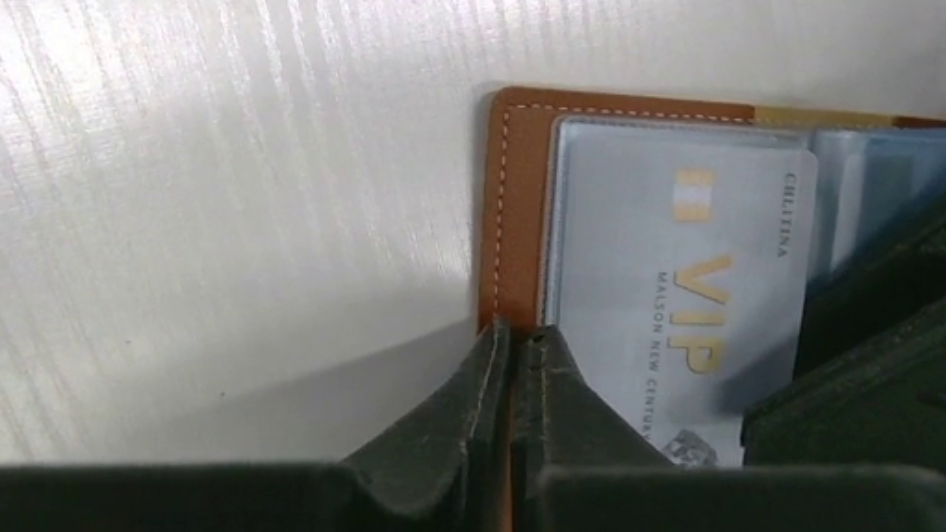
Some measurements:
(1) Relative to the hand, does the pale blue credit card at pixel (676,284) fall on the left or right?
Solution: right
